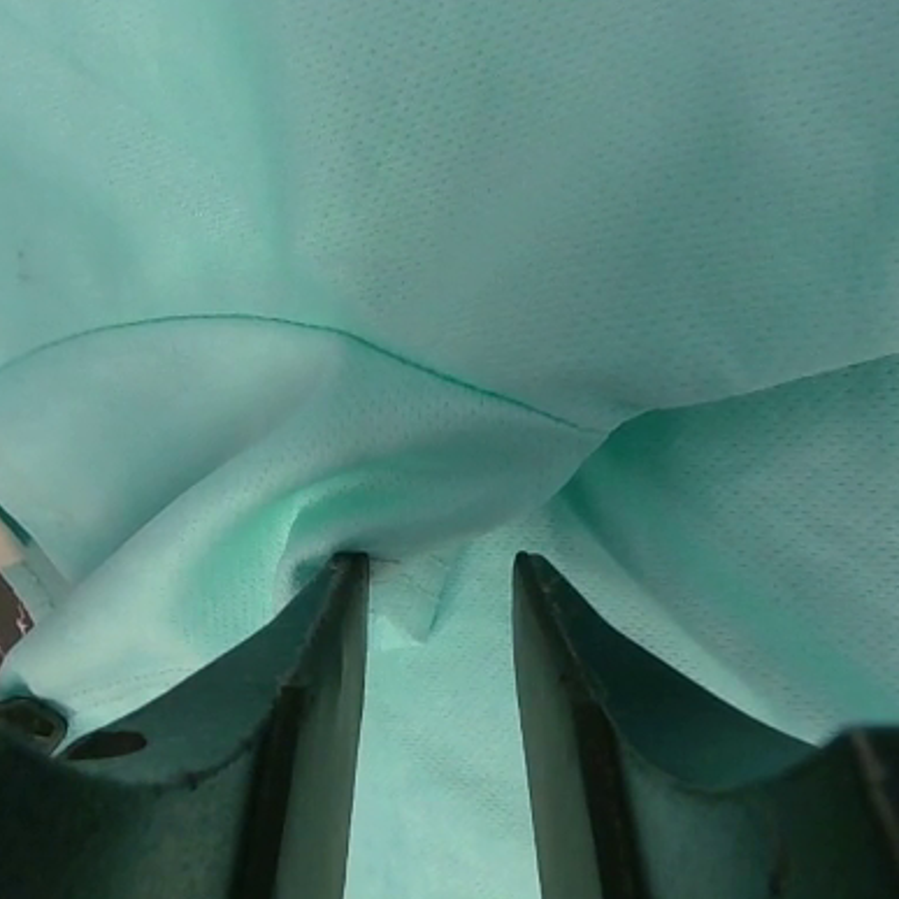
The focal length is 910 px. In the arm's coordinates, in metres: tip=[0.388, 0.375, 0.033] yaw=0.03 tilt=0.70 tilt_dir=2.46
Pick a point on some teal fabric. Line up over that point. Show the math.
Teal fabric: pixel (705, 249)
Going straight down, the gripper lands at: (471, 548)
Error right in the picture ≈ 0.037 m
Error up in the picture ≈ 0.056 m
Picture right, in the arm's axes = (cos(yaw), sin(yaw)) = (cos(0.03), sin(0.03)) = (1.000, 0.030)
Picture up, in the arm's axes = (-sin(yaw), cos(yaw)) = (-0.030, 1.000)
Move = error right × picture right + error up × picture up = 0.037 × (1.000, 0.030) + 0.056 × (-0.030, 1.000) = (0.035, 0.057) m
New position = tip + move = (0.388, 0.375) + (0.035, 0.057) = (0.423, 0.432) m
Distance to move = √(0.035² + 0.057²) = 0.067 m
Lined up to begin with (within 0.02 m)? 0.067 ≥ 0.02, so no
